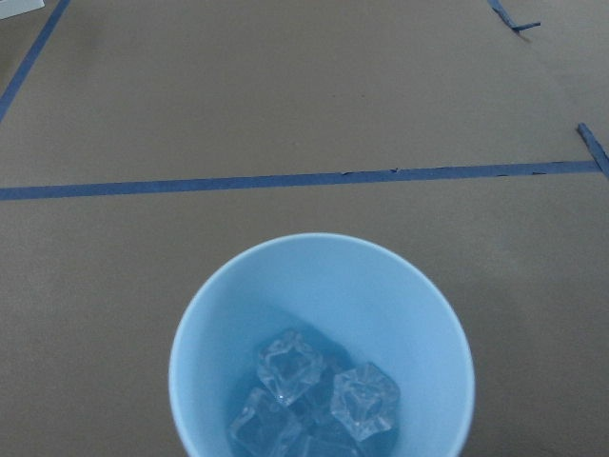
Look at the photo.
the point at (235, 62) depth (from camera): 35 centimeters.
the point at (28, 280) distance to camera: 23 centimeters.
lens-to-point at (355, 180) distance: 27 centimeters.
the point at (36, 239) distance to camera: 24 centimeters.
the point at (162, 291) depth from viewpoint: 22 centimeters.
range to the point at (441, 159): 28 centimeters.
